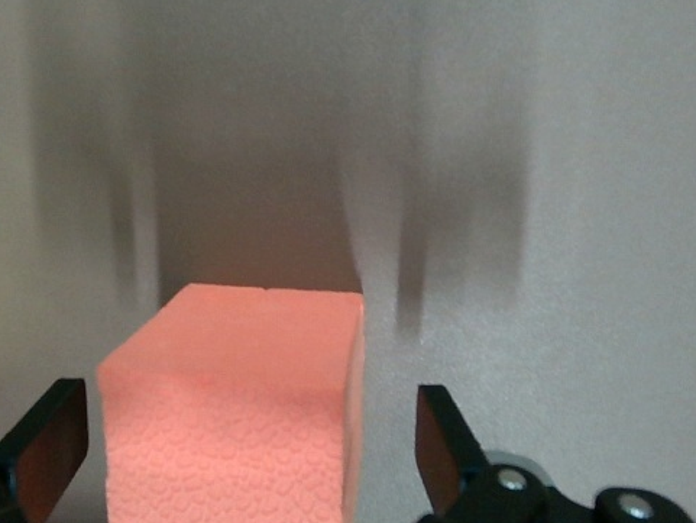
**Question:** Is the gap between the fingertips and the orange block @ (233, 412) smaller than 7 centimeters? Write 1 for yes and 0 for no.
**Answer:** 1

